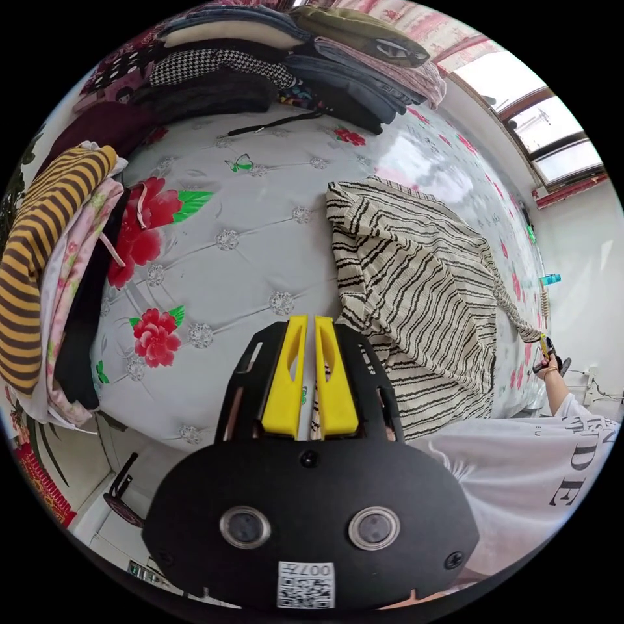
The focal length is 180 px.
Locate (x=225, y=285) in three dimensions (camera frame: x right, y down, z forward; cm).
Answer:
(-13.3, -4.7, 25.3)

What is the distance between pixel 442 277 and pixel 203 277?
0.445 meters

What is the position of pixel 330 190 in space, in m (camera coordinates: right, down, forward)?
(0.027, -0.222, 0.275)

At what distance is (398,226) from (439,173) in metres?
0.435

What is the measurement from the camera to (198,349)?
0.773 ft

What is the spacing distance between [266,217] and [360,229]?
156 millimetres

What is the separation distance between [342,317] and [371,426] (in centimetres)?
22.5

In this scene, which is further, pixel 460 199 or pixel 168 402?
pixel 460 199

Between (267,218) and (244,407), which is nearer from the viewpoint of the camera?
(244,407)

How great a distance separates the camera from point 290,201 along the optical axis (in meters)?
0.289

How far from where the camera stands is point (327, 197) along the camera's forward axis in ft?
0.926

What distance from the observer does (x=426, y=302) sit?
1.049ft

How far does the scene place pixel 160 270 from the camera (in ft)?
0.736

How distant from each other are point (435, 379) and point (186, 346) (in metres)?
0.472

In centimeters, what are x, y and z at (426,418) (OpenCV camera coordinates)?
(23.8, 21.7, 31.3)

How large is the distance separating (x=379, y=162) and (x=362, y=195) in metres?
0.186

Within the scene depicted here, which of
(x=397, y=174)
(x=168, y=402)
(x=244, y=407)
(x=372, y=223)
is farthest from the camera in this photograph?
(x=397, y=174)

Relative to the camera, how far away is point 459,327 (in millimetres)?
354

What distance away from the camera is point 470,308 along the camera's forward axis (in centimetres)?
36.0

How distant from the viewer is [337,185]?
27.8 centimetres

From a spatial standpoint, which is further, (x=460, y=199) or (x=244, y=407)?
(x=460, y=199)

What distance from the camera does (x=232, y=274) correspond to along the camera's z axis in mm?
257

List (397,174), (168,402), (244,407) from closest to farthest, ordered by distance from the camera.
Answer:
(244,407), (168,402), (397,174)
